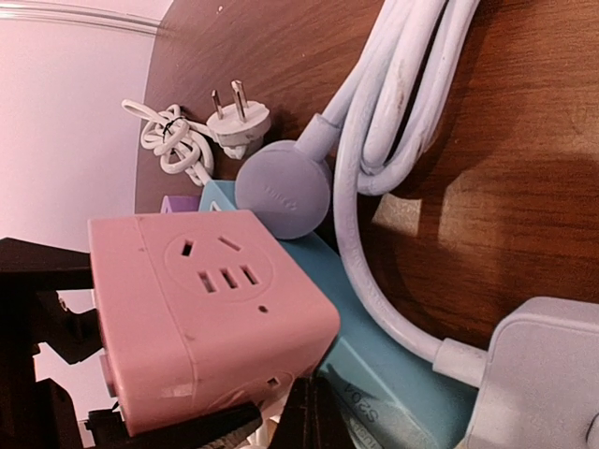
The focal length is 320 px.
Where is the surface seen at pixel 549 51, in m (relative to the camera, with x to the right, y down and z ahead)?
(0.072, -0.050, 0.064)

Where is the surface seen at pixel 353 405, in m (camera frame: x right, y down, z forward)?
(0.014, 0.054, 0.082)

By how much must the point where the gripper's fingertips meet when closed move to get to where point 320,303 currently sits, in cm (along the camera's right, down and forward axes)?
(0.3, -3.3, -0.8)

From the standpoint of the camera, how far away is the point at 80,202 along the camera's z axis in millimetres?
505

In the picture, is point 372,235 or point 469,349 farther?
point 372,235

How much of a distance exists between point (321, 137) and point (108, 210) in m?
0.579

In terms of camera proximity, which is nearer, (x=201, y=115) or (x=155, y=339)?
(x=155, y=339)

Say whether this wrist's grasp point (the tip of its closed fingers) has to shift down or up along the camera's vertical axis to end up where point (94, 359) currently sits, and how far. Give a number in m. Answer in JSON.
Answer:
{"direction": "down", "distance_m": 0.231}

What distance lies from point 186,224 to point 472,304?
0.305ft

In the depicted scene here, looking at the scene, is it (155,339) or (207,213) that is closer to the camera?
(155,339)

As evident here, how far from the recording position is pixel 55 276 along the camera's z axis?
8.5 centimetres

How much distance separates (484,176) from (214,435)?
10.6 centimetres

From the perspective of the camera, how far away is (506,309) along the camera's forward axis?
78 millimetres

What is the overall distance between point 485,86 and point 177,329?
0.109 m

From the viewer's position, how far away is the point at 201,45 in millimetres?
281

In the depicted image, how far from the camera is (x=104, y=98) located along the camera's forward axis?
1.708 ft

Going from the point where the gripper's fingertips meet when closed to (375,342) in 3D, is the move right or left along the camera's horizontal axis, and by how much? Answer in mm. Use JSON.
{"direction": "right", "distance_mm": 19}

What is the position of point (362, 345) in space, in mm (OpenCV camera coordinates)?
(17, 35, 85)

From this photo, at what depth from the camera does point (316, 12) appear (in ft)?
0.471

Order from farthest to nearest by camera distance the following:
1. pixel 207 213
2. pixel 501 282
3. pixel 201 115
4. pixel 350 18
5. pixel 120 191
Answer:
pixel 120 191 → pixel 201 115 → pixel 350 18 → pixel 207 213 → pixel 501 282

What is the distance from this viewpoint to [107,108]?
52.6 centimetres

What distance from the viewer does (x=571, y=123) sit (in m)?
0.063

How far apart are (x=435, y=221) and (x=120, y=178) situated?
1.996ft

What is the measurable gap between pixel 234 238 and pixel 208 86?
0.213 metres

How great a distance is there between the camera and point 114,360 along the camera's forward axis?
0.170ft

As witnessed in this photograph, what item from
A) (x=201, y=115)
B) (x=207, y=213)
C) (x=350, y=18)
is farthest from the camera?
(x=201, y=115)

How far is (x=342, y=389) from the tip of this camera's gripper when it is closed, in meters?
0.013
